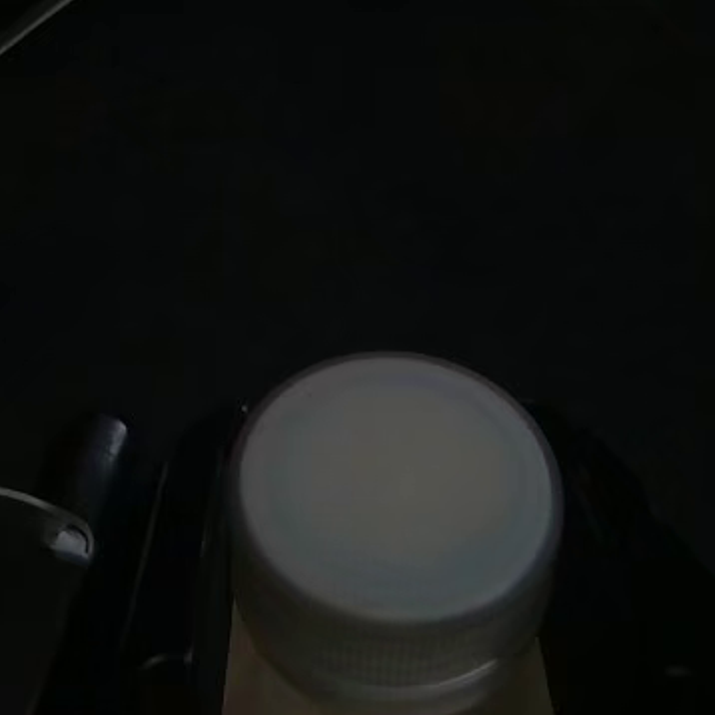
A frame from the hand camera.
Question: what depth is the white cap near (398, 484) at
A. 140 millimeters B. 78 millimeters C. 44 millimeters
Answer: B

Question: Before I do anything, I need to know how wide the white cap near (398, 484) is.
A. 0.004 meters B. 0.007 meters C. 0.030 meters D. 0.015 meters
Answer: C

